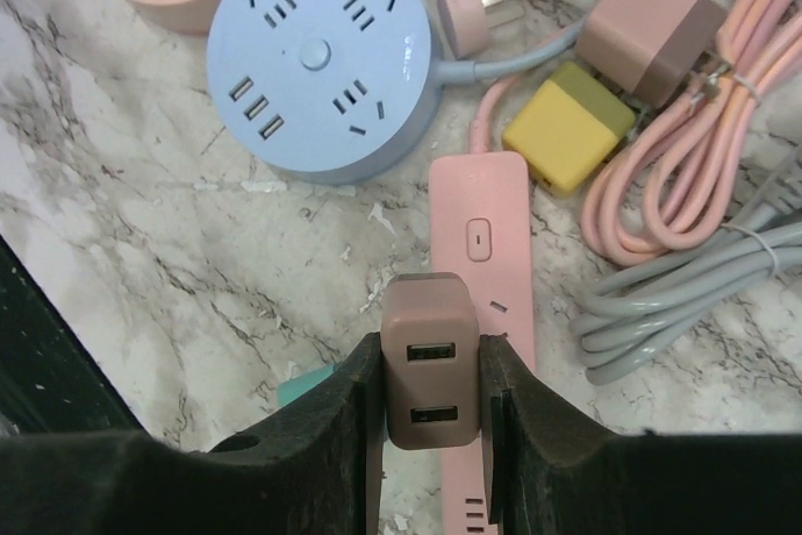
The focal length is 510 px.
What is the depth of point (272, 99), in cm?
22.9
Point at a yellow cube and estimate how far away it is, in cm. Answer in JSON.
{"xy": [574, 121], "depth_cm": 21.2}
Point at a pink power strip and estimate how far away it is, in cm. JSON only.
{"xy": [479, 183], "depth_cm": 21.8}
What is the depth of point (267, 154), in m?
0.230
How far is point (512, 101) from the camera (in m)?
0.242
